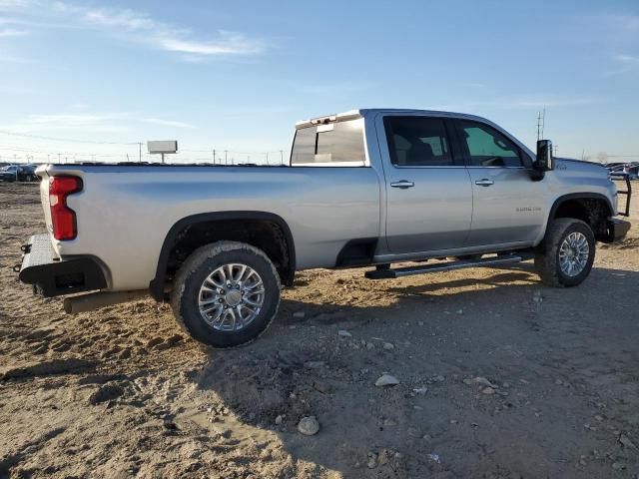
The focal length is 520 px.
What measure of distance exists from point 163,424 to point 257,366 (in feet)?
2.92

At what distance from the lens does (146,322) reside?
5.16 meters

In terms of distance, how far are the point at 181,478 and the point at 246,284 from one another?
1.89 m

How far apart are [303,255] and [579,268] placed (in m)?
3.84

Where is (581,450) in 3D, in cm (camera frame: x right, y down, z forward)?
(145, 117, 289)

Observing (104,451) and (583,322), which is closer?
(104,451)

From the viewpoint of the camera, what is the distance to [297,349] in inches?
167

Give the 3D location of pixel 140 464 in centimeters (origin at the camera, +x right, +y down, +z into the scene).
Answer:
(-93, 117, 271)

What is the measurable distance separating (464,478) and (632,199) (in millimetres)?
22657

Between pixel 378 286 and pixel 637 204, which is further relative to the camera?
pixel 637 204

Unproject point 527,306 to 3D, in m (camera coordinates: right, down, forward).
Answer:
(2.24, 0.73, 5.62)

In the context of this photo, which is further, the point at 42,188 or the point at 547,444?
the point at 42,188

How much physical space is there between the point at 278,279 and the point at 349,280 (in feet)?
8.71

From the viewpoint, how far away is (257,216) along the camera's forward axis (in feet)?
14.1

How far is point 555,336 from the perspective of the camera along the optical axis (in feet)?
15.4

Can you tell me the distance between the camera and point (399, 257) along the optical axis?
17.3 ft

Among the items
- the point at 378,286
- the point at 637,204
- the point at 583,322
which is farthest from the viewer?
the point at 637,204

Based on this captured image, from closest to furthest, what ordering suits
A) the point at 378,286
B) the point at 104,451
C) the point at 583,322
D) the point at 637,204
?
1. the point at 104,451
2. the point at 583,322
3. the point at 378,286
4. the point at 637,204

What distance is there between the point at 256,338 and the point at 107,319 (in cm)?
183

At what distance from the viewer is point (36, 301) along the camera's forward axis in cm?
597

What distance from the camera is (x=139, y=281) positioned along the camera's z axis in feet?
13.2

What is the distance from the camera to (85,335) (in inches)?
188

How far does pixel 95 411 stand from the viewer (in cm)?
328
